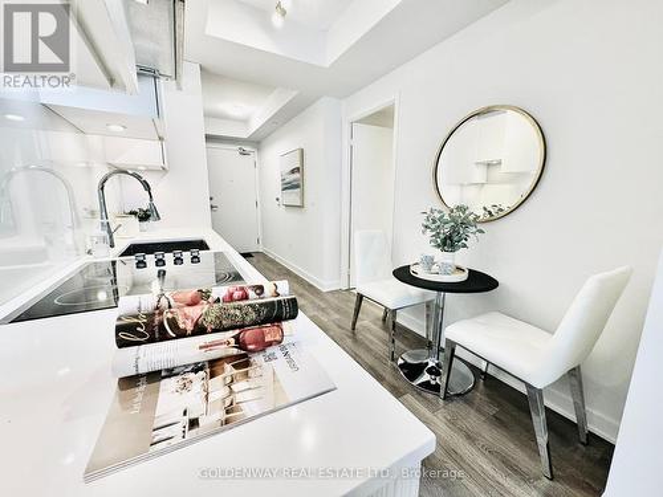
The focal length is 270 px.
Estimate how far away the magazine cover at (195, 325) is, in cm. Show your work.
Opposite edges: (115, 331), (298, 302)
True size ≈ 35.5 cm
Apparent size = √((298 - 115)² + (331 - 302)²) = 185 px
Depth = focal length · true size / apparent size = 270 · 35.5 / 185 = 51.8 cm
